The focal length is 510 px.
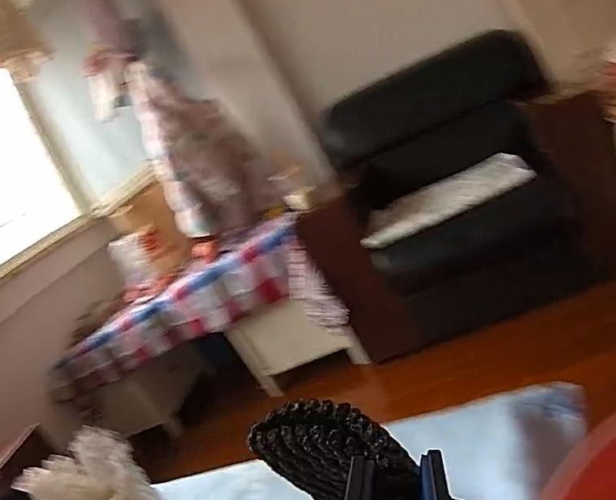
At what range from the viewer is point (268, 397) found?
1.815 meters

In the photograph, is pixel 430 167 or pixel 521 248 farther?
pixel 430 167

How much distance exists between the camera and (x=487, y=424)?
13.51 inches

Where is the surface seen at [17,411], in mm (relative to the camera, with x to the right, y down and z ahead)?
(-1218, 583, 1752)

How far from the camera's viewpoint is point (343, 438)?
5.03 inches

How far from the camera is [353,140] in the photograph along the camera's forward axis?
1.862 meters

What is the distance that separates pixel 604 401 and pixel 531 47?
1.337 metres

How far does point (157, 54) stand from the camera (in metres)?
2.159

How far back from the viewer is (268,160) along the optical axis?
200.8 centimetres

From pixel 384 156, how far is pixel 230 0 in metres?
0.931

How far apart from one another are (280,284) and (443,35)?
115.7 centimetres

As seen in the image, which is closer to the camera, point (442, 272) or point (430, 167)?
point (442, 272)

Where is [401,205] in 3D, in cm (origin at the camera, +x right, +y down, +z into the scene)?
(29.4, -14.6, 160.0)

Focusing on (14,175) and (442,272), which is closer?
(442,272)

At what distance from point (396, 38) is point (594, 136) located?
0.994 m

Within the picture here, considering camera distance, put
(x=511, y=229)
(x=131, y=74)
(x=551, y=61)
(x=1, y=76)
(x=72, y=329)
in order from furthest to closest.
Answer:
(x=1, y=76)
(x=72, y=329)
(x=131, y=74)
(x=551, y=61)
(x=511, y=229)

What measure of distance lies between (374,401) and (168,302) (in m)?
0.778

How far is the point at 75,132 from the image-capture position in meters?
2.451

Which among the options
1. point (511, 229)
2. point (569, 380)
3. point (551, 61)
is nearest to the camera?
point (569, 380)

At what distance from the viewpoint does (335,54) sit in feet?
6.463

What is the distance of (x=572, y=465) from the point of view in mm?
242

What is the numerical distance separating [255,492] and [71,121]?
2.510 meters

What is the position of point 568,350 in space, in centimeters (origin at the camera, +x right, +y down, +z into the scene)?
(64.3, 23.6, 111.5)
